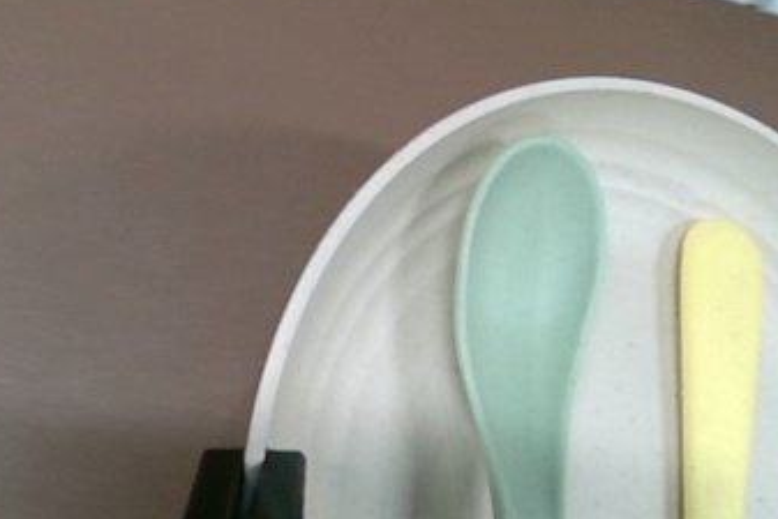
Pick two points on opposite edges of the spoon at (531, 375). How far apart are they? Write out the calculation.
True size ≈ 2.5 cm
Edges: (460, 368), (573, 380)
Apparent size = √((573 − 460)² + (380 − 368)²) = 114 px
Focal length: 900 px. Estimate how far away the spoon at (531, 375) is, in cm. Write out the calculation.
Depth = focal length × true size ÷ apparent size = 900 × 2.5 ÷ 114 = 19.7 cm
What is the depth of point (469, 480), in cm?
18.3
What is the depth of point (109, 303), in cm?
26.0
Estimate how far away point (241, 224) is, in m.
0.273
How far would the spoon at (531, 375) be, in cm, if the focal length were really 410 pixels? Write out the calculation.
Depth = focal length × true size ÷ apparent size = 410 × 2.5 ÷ 114 = 9.0 cm
